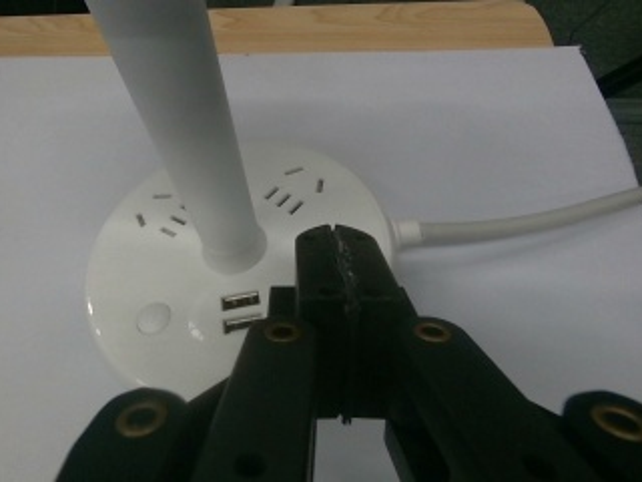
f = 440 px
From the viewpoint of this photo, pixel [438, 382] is 6.2cm away.
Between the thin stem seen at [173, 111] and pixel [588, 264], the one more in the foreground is the thin stem seen at [173, 111].
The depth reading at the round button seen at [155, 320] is 14.6cm.
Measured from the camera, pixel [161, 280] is 15.5cm away.
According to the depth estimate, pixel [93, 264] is 16.0cm from the camera.
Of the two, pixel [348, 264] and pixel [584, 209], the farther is pixel [584, 209].
